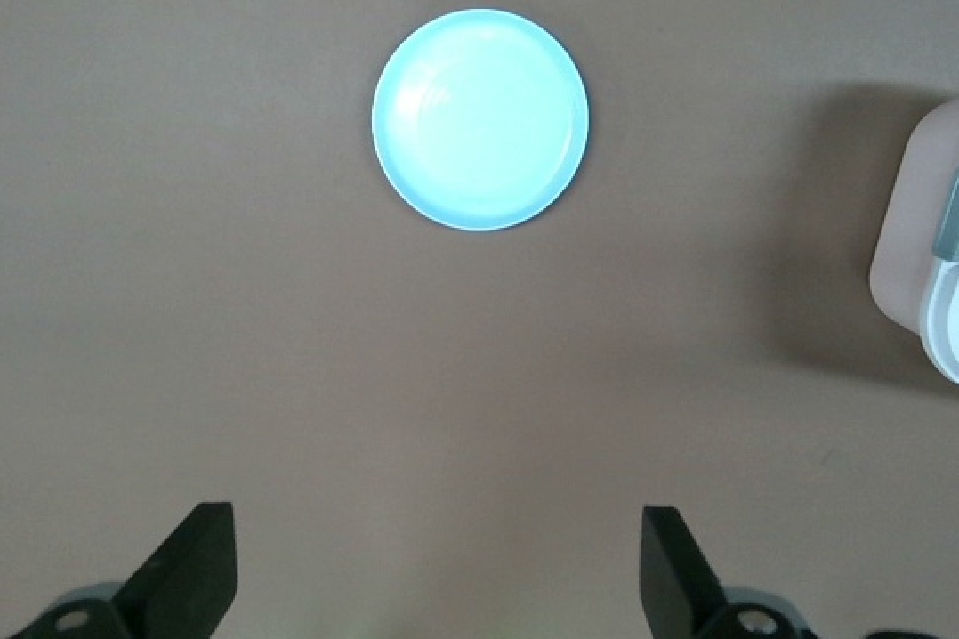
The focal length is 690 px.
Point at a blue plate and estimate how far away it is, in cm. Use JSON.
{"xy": [481, 114], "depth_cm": 59.8}
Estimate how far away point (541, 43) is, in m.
0.578
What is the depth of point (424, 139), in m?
0.604
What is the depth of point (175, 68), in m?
0.612
